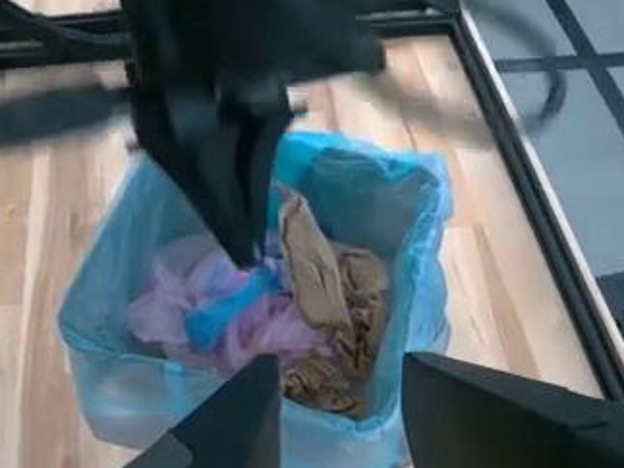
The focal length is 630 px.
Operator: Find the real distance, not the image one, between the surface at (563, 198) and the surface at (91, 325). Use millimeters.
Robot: ~1726 millimeters
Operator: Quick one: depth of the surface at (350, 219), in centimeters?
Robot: ~45.2 centimeters
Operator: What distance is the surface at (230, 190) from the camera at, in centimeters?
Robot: ~28.8 centimeters
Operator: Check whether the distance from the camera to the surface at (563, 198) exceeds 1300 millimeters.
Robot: yes
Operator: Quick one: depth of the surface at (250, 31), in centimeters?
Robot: ~22.9 centimeters
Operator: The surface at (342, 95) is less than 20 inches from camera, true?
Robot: no
